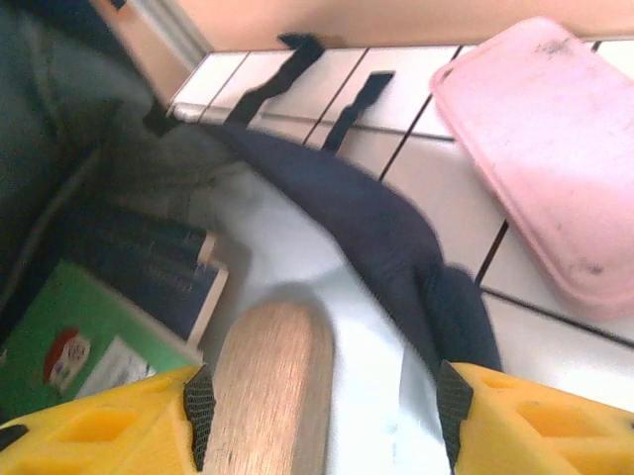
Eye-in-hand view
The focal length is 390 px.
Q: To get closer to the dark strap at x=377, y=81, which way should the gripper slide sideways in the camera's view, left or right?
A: right
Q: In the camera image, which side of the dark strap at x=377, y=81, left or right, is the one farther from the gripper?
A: right
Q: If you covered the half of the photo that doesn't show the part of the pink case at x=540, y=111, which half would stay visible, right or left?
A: right
